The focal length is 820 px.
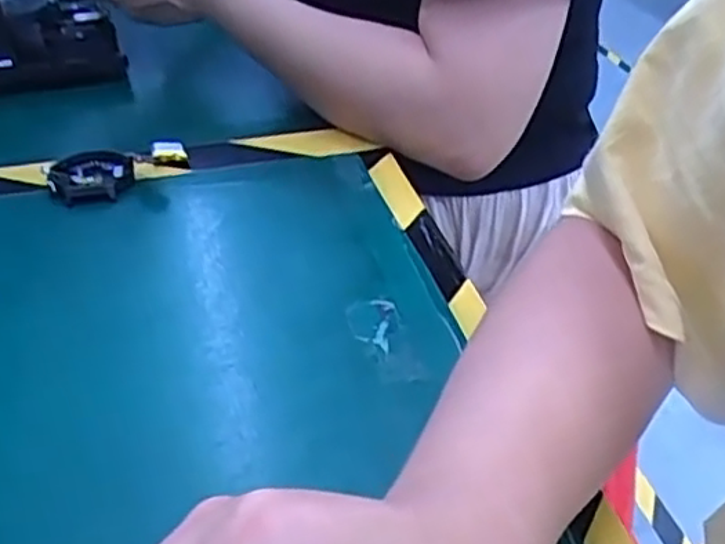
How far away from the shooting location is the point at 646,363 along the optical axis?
0.975 feet

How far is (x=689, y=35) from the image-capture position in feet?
0.933

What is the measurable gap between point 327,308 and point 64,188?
19.5 centimetres

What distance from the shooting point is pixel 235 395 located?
0.367m

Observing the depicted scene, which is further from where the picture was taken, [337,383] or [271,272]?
[271,272]

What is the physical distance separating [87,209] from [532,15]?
29.6cm

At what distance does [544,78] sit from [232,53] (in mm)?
238

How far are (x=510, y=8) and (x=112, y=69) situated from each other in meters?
0.335

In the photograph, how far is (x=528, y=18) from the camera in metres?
0.512

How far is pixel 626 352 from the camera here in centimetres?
29.0

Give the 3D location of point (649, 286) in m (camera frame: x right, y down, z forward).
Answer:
(0.107, 0.005, 0.299)

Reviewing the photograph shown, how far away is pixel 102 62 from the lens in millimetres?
669

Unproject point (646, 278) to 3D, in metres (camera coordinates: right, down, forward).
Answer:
(0.106, 0.002, 0.300)

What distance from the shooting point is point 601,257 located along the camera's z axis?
321 mm

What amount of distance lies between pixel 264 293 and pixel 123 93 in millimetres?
323

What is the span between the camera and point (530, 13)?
51.3 cm

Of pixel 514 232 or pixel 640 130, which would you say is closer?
pixel 640 130

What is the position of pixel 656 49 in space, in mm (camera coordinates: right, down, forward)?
(108, -82, 297)

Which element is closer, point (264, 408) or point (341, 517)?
point (341, 517)

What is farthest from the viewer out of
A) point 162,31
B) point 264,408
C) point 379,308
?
point 162,31

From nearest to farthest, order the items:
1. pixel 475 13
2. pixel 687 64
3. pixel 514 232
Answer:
pixel 687 64 → pixel 475 13 → pixel 514 232

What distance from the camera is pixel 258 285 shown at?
0.433 m

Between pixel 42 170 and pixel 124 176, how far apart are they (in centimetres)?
4.8
